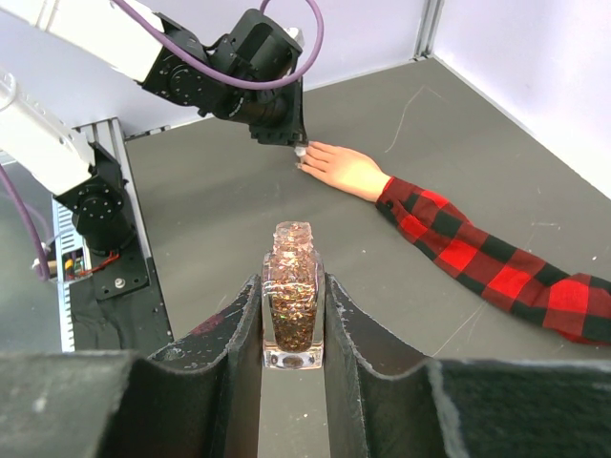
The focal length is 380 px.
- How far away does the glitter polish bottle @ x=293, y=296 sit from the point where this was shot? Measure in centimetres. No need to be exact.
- 12 cm.
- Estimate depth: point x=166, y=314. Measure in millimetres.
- 493 mm.
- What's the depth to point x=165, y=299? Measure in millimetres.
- 508 mm.
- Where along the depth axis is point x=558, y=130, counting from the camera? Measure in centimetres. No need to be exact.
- 68 cm.
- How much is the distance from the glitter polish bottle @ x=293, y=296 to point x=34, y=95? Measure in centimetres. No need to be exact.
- 76 cm.
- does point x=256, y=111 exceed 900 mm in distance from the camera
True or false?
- False.
